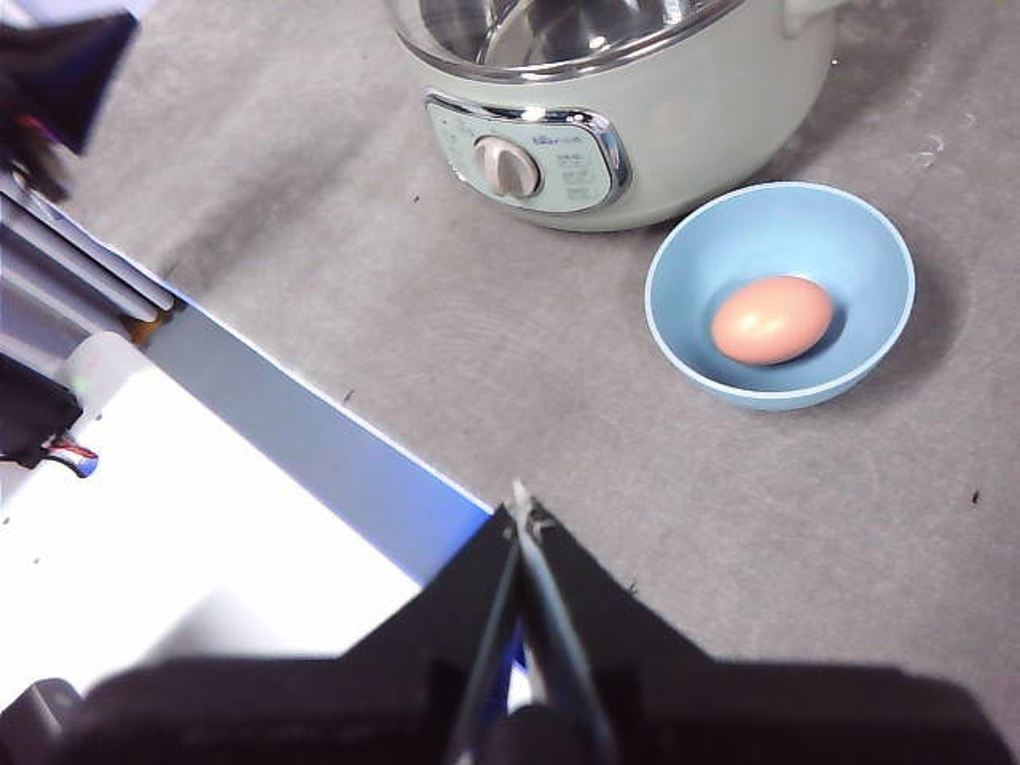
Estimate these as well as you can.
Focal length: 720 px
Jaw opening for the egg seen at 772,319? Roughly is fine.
about 0.06 meters

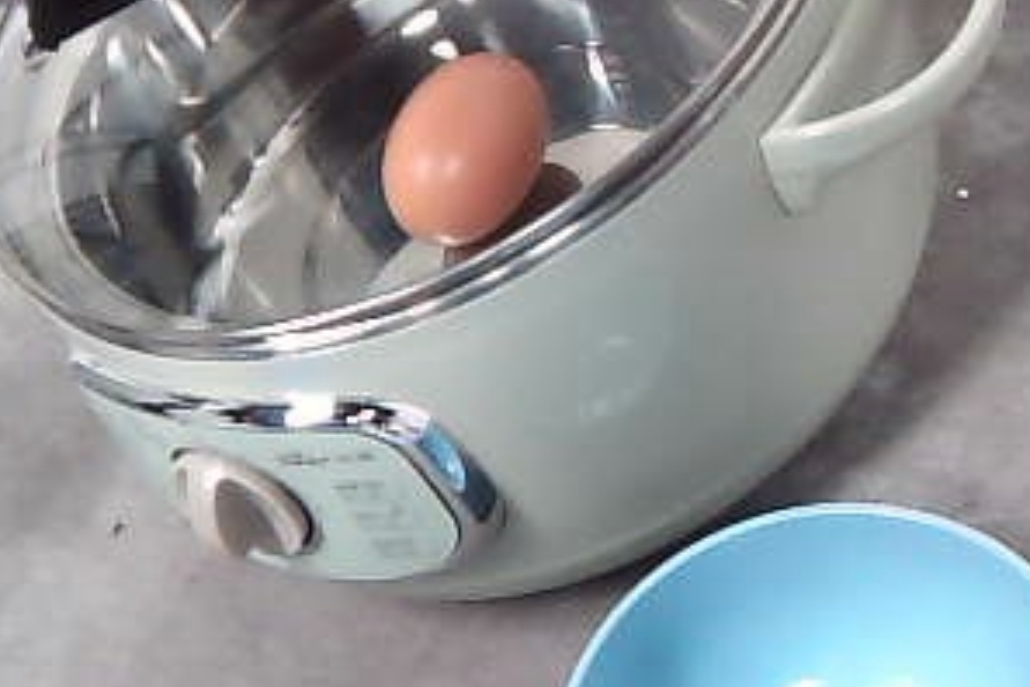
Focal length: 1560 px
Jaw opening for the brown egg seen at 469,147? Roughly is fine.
about 0.04 meters

